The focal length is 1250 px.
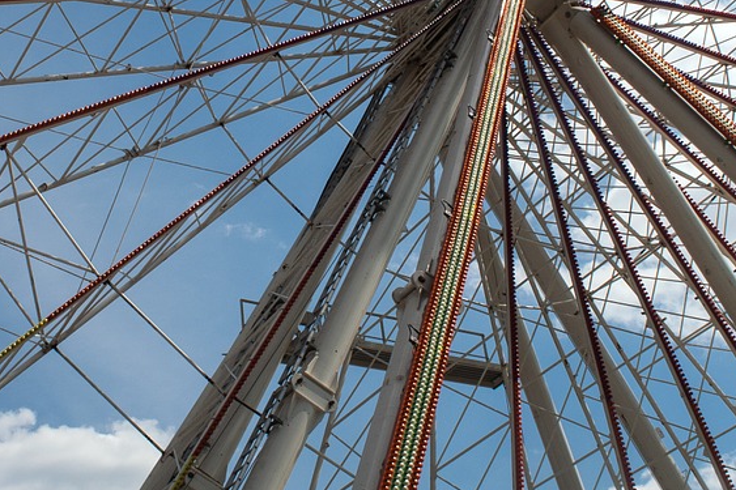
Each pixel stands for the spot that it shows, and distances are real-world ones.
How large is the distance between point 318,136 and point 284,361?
3.92 meters

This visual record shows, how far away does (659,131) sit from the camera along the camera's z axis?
20133 mm

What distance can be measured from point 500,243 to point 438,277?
25.4ft

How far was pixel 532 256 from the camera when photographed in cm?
1916

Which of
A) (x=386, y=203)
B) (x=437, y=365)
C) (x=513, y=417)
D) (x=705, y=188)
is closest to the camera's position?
(x=437, y=365)

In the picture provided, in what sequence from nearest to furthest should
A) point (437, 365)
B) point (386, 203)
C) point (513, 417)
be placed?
point (437, 365), point (386, 203), point (513, 417)

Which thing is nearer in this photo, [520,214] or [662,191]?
[662,191]

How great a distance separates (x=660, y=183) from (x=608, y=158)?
3493 mm

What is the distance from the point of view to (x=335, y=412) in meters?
18.0

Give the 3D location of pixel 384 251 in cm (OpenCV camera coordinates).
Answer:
(17, 6, 1334)

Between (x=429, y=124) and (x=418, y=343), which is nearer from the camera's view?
(x=418, y=343)

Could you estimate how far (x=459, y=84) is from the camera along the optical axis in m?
15.1

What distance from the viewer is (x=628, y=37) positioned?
1623 cm

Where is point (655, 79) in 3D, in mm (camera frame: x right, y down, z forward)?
(3588, -2089, 15853)

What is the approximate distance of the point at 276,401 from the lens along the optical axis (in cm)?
1251

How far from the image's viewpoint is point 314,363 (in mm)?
12231

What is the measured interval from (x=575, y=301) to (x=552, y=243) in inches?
64.8

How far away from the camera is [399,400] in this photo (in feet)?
37.0

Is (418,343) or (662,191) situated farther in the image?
(662,191)

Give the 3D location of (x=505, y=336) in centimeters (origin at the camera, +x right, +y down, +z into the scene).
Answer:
(193, 129, 1801)

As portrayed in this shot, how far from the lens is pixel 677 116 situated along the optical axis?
1585cm

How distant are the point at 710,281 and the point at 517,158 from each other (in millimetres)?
5809

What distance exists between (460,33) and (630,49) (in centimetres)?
219
